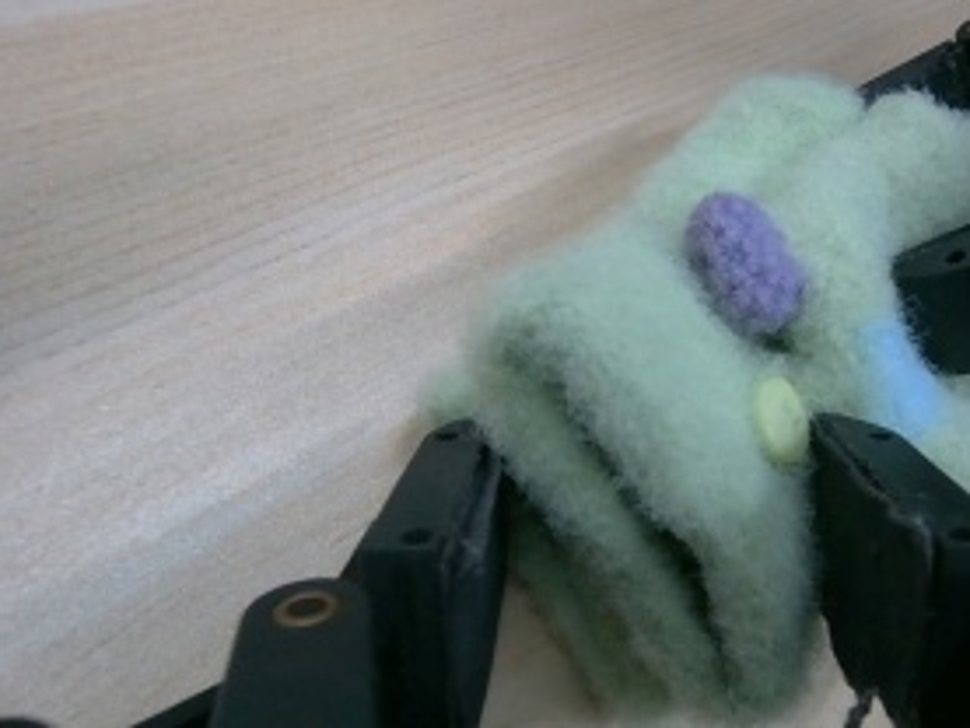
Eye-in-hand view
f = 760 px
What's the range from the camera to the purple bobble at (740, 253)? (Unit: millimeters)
around 104 mm

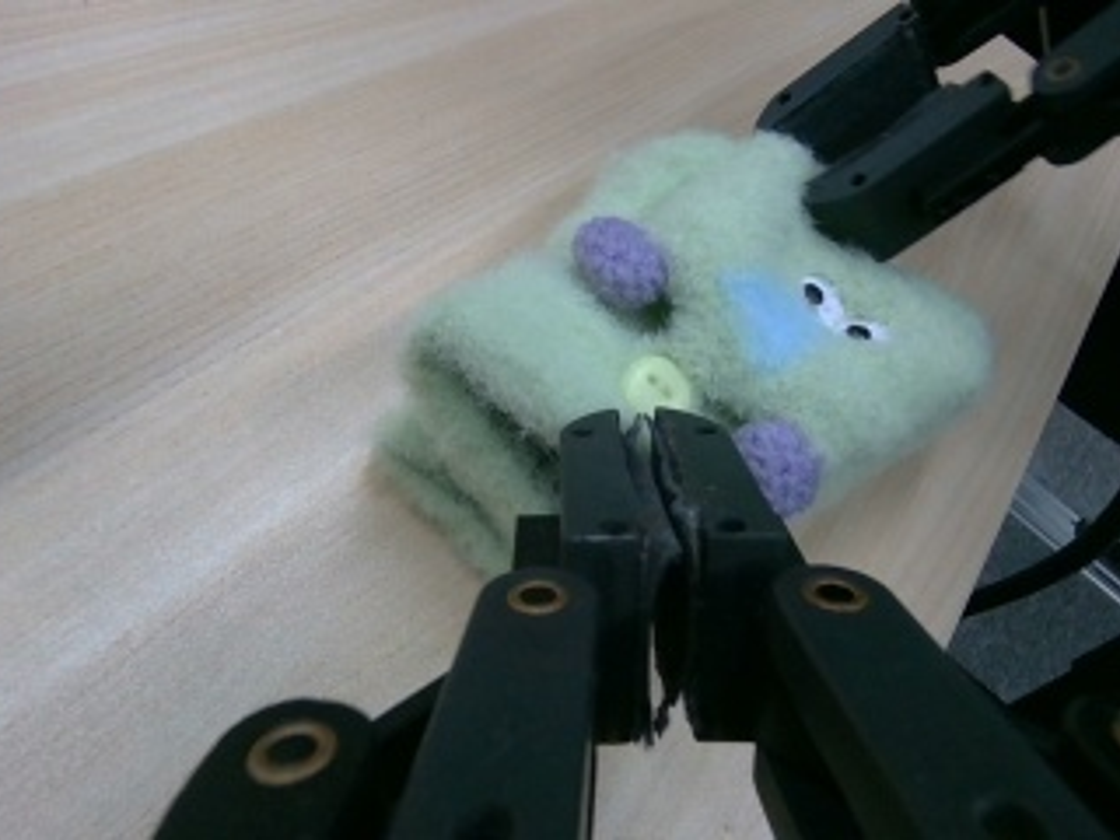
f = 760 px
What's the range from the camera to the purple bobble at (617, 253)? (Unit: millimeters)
around 121 mm

